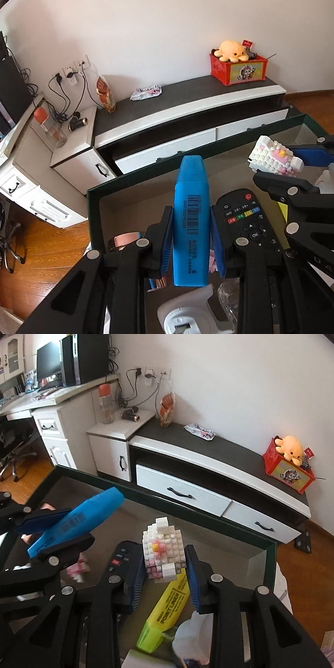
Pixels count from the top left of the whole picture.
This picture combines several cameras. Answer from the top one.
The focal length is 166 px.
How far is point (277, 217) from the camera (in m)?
0.153
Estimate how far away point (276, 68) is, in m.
1.119
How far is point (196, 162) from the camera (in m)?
0.136
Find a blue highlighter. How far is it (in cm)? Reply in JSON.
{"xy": [191, 222], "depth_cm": 10.2}
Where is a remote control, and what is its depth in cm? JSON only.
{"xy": [248, 222], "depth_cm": 14.7}
